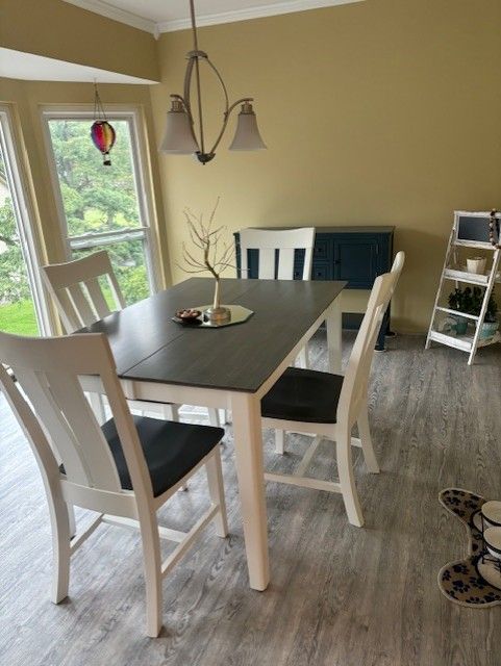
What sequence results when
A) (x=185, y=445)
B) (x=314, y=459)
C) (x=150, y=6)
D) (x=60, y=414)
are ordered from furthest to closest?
1. (x=150, y=6)
2. (x=314, y=459)
3. (x=185, y=445)
4. (x=60, y=414)

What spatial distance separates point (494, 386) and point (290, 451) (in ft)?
4.69

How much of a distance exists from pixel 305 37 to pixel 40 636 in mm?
3954

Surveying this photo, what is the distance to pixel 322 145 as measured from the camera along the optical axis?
391cm

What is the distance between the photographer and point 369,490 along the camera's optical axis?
7.18ft

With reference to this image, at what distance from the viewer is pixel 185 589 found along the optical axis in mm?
1744

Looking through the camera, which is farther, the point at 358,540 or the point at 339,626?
the point at 358,540

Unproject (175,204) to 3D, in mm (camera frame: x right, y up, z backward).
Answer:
(-677, 1162, -4512)

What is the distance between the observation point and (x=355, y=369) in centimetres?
177

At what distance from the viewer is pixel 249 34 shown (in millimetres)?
3828

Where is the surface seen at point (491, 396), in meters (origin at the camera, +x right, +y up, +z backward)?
(1.42, -0.38, -2.95)

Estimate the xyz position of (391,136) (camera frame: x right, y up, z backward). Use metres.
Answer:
(1.04, 1.46, -3.71)

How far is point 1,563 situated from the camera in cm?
191

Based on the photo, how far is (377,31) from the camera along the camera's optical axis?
11.6 feet

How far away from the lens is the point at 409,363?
348 centimetres

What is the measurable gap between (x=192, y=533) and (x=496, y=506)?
3.79 ft

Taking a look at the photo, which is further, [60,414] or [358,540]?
[358,540]

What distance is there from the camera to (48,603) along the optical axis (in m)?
1.72

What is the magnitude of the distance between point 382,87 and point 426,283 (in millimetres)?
1488

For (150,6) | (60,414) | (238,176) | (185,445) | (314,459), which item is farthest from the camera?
(238,176)

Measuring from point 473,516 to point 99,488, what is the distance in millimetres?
1435

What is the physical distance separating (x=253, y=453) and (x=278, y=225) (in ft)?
9.82
